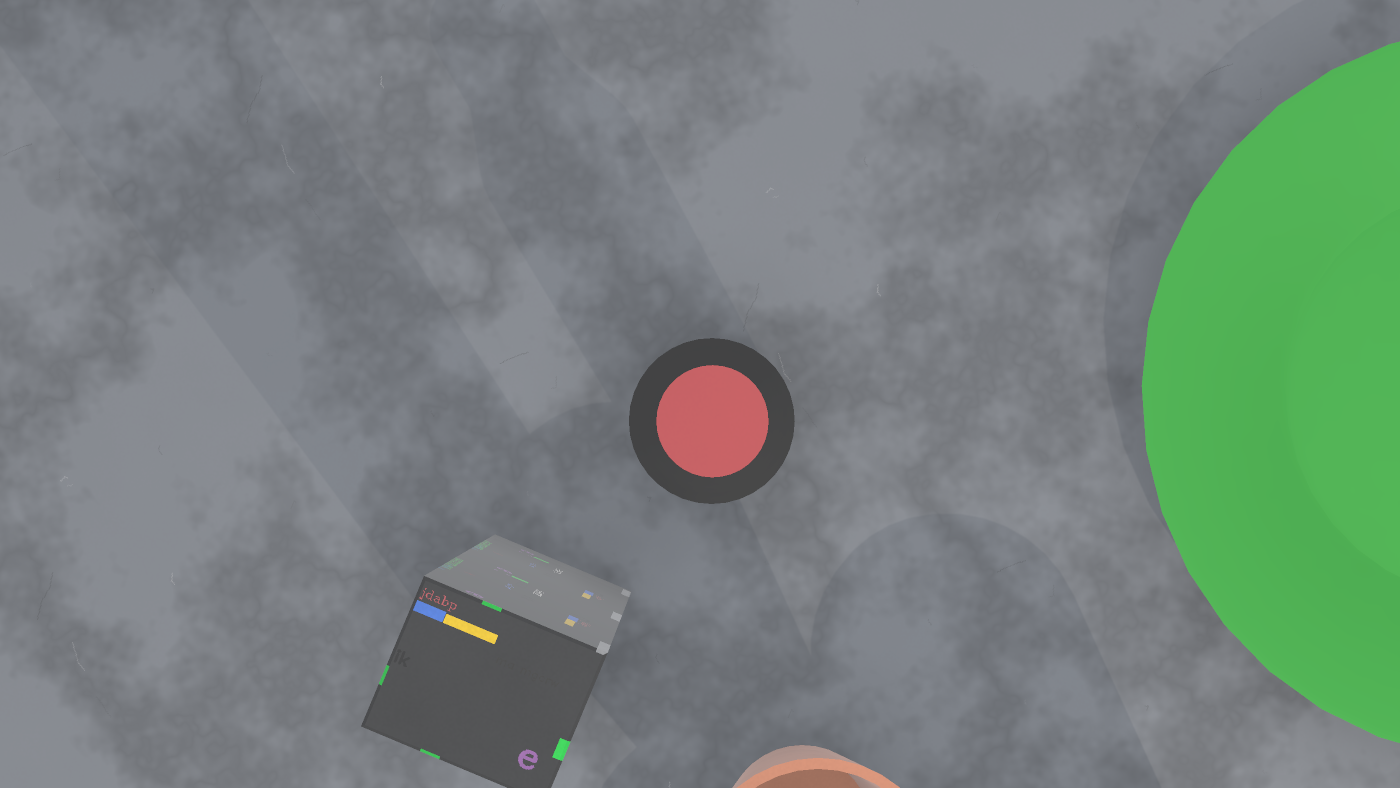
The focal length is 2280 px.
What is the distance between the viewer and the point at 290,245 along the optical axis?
715 mm

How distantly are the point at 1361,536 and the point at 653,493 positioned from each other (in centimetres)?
22.1

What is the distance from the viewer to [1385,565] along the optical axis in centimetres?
71.0

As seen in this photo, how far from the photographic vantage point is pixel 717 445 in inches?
23.97

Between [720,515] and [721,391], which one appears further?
[720,515]

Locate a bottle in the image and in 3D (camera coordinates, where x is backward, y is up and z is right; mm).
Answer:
(711, 421), at (-609, -7, 3)

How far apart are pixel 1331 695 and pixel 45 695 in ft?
1.31

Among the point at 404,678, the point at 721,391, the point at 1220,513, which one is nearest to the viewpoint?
the point at 404,678

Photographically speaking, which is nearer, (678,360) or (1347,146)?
(678,360)

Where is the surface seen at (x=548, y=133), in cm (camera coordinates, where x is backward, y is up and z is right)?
(-71.5, 8.2, -4.8)

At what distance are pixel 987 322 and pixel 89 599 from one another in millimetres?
295

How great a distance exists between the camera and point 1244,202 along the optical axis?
27.52 inches

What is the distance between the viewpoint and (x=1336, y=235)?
0.71m

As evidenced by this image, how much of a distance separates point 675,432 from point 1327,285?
0.23m

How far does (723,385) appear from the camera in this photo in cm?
60.9

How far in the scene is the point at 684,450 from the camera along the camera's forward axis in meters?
0.61

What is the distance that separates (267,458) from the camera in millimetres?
714

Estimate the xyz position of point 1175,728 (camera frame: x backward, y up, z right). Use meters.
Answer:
(-0.714, -0.105, 0.149)
